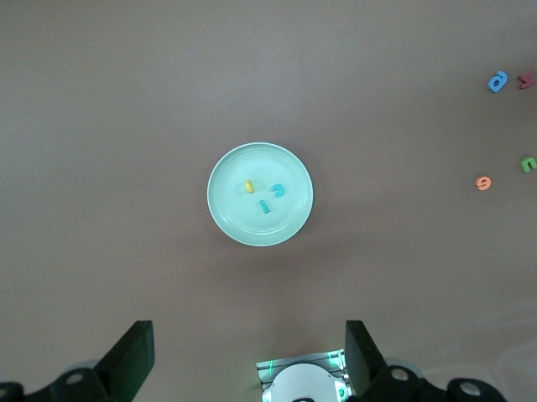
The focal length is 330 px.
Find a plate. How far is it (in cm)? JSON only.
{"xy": [260, 188], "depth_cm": 62.5}
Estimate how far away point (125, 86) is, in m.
0.593
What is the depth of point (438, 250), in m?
0.653
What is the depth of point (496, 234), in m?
0.644
